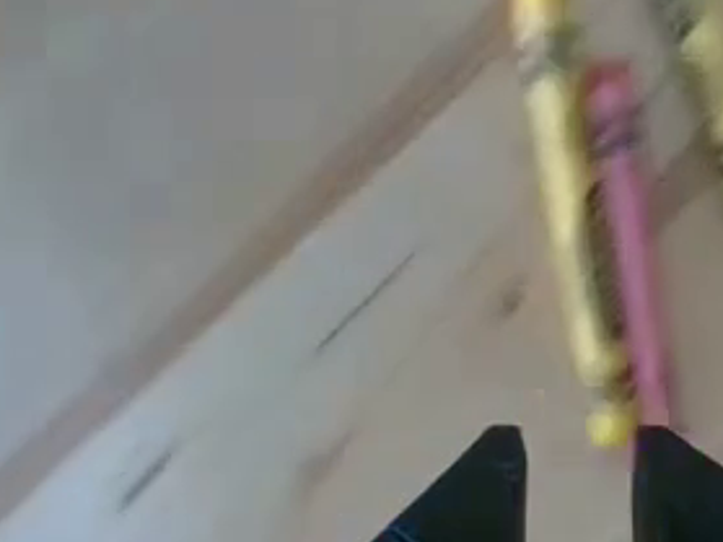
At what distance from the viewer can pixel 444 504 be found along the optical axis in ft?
0.26

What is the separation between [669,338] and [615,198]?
0.03 m

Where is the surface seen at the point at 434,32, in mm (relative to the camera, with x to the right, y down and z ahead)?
(13, -40, 143)

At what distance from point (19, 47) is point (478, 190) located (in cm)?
7.5

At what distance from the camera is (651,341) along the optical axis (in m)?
0.15

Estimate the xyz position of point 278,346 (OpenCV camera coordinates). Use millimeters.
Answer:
(-14, 13, 153)

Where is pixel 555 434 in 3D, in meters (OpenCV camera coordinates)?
(0.038, 0.032, 0.158)

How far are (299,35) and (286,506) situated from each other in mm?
84

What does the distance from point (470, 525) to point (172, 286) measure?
0.294 ft

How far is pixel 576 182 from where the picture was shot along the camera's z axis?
0.465 feet

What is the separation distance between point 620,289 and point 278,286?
0.06 m

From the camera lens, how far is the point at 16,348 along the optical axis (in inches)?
5.98

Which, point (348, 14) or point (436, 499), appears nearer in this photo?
point (436, 499)

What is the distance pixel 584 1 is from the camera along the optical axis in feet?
0.46

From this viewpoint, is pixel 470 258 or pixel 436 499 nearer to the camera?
pixel 436 499

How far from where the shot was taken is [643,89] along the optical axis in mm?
145

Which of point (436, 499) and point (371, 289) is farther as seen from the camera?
point (371, 289)

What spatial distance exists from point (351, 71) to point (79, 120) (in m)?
0.04

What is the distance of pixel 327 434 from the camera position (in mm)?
157

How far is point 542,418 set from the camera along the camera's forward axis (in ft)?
0.52

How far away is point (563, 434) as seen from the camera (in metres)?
0.16
